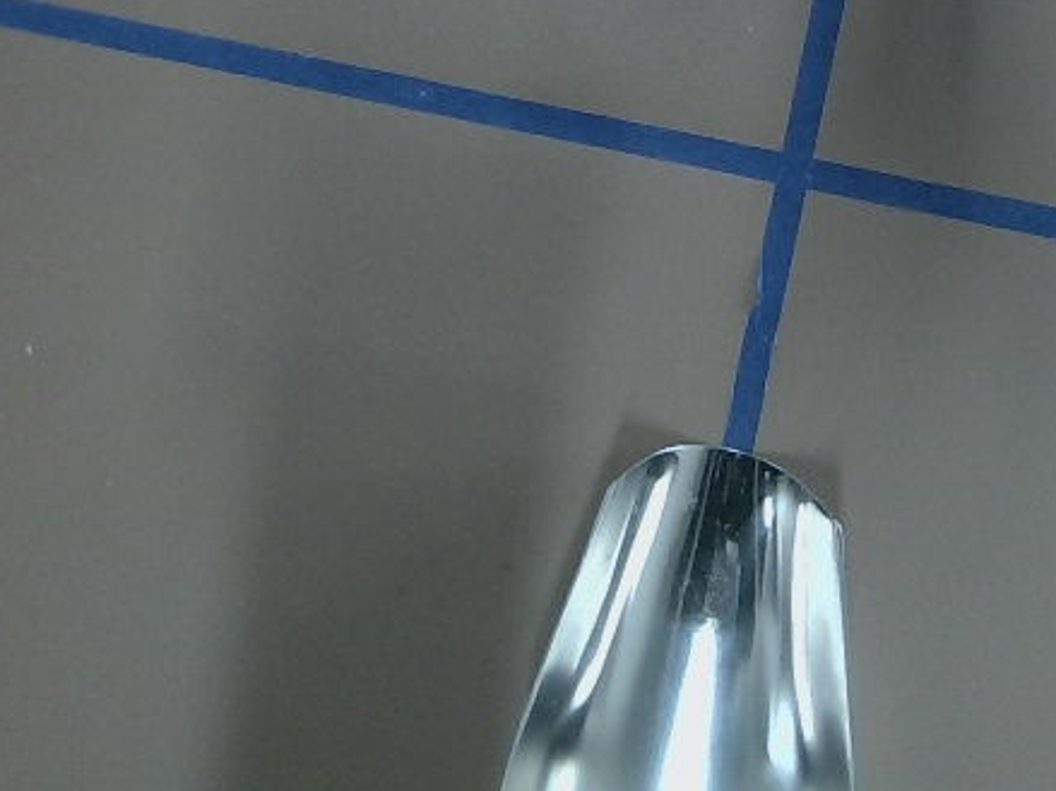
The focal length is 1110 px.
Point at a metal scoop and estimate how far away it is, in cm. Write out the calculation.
Location: (691, 688)
Opposite edges: (552, 639), (843, 639)
Size in pixels = 843 − 552 = 291 px
Real size ≈ 8.5 cm
Depth = focal length × real size / size in pixels = 1110 × 8.5 / 291 = 32.4 cm
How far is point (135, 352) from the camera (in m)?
0.34
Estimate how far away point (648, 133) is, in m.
0.35
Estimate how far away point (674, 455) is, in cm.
33.3
